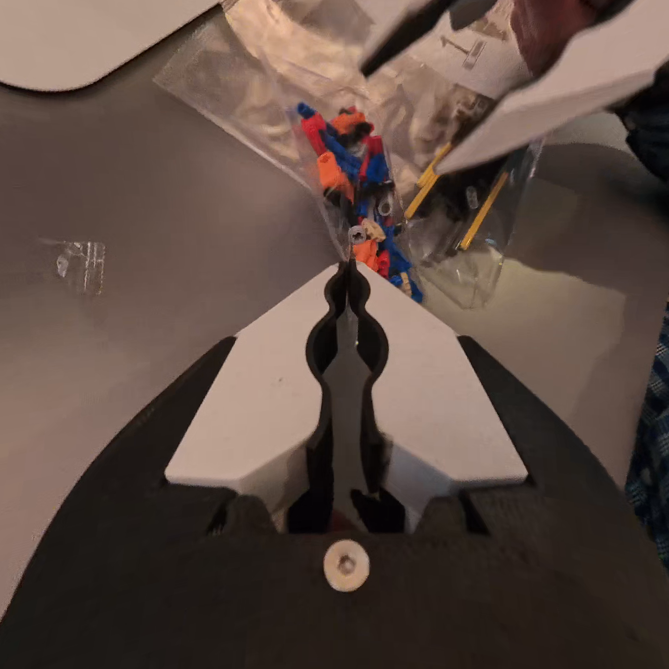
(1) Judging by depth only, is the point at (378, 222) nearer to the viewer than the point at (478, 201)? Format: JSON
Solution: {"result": true}
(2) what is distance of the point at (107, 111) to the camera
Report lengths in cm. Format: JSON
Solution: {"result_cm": 15.8}
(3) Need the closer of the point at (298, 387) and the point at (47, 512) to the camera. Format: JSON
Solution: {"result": "point at (298, 387)"}
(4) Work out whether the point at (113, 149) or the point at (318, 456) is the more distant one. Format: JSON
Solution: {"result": "point at (113, 149)"}
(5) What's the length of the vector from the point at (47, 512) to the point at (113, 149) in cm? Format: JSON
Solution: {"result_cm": 13.8}
